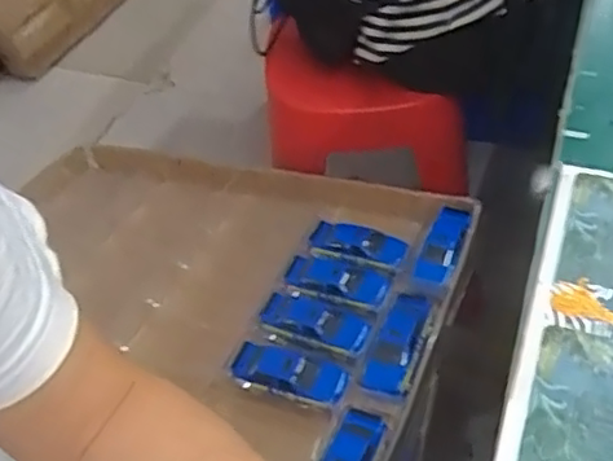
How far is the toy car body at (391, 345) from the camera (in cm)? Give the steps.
Opposite edges: (415, 295), (380, 393)
True size ≈ 11.7 cm
Apparent size = √((415 - 380)² + (393 - 295)²) = 104 px
Focal length ≈ 730 px
Distance = focal length × true size / apparent size = 730 × 11.7 / 104 = 82.1 cm
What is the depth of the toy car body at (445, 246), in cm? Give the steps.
Opposite edges: (459, 209), (427, 283)
True size ≈ 10.1 cm
Apparent size = √((459 - 427)² + (283 - 209)²) = 81 px
Distance = focal length × true size / apparent size = 730 × 10.1 / 81 = 91.0 cm
